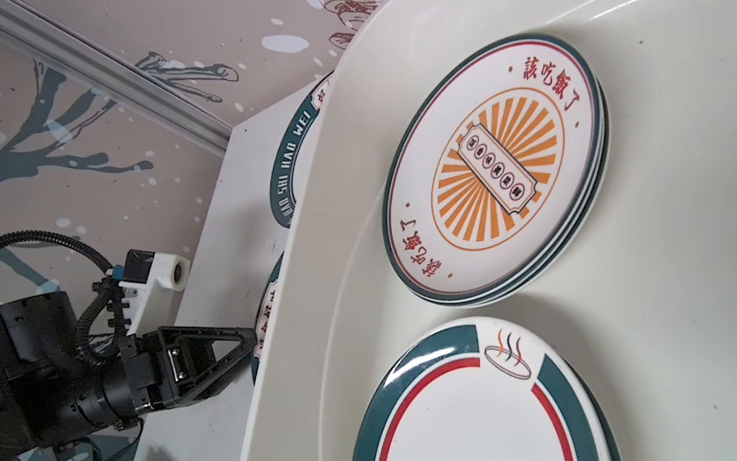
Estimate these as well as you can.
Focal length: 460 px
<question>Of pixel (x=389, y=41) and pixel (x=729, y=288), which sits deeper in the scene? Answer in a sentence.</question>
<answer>Of pixel (x=389, y=41) and pixel (x=729, y=288), the camera is farther from pixel (x=389, y=41).</answer>
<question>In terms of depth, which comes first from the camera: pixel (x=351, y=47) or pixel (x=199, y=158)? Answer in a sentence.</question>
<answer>When pixel (x=351, y=47) and pixel (x=199, y=158) are compared by distance to the camera, the closer is pixel (x=351, y=47).</answer>
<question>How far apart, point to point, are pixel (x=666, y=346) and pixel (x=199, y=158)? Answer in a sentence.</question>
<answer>The straight-line distance between pixel (x=666, y=346) and pixel (x=199, y=158) is 78.6 centimeters.</answer>
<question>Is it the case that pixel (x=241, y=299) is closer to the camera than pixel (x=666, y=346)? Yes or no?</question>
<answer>no</answer>
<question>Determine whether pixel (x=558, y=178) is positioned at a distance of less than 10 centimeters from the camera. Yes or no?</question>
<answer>no</answer>
